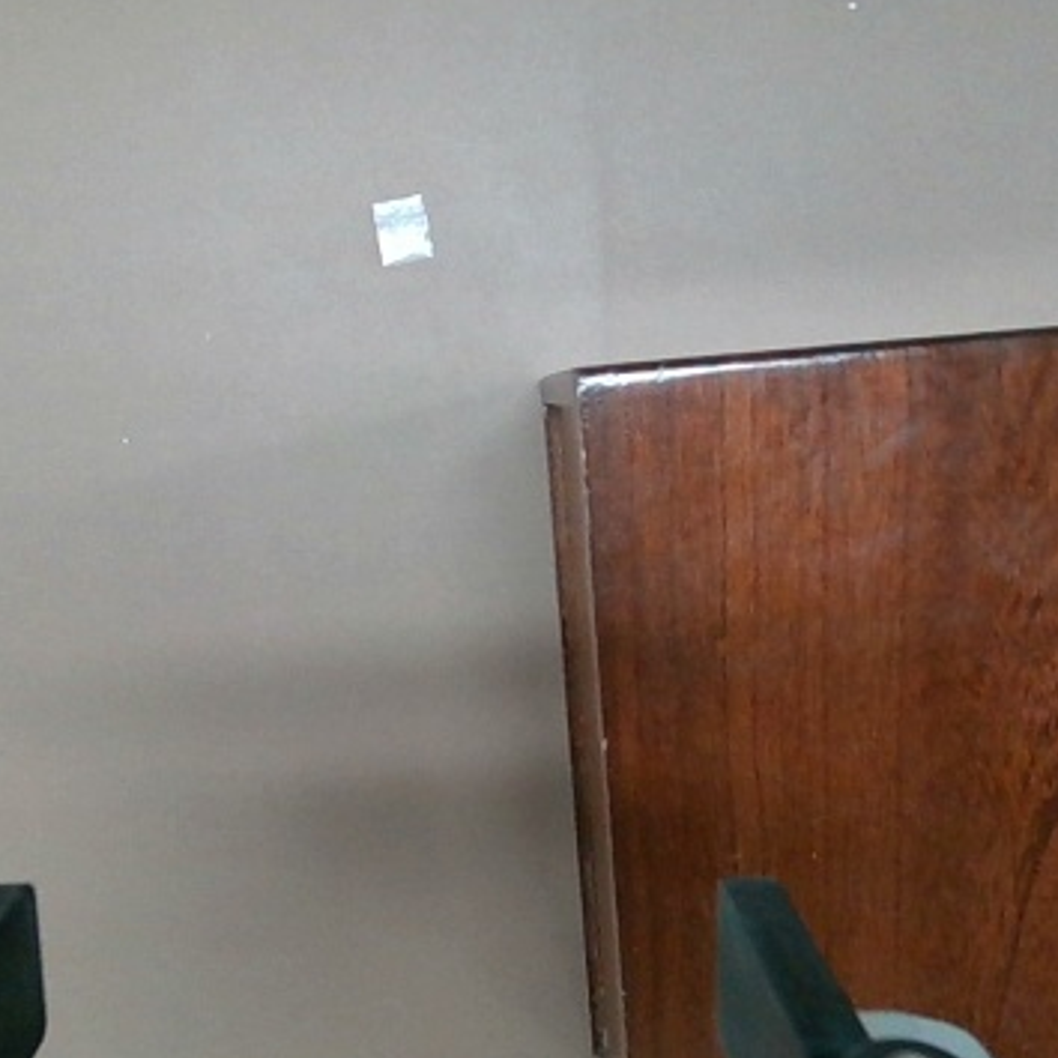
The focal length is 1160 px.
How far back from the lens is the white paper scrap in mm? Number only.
546
